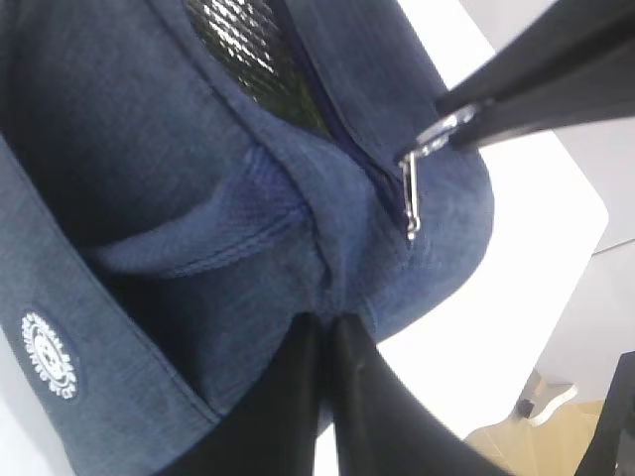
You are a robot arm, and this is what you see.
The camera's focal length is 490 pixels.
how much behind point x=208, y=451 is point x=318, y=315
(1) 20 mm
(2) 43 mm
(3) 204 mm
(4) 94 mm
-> 2
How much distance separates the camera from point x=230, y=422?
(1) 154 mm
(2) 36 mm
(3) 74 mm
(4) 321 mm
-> 3
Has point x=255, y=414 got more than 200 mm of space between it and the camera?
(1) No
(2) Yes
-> 1
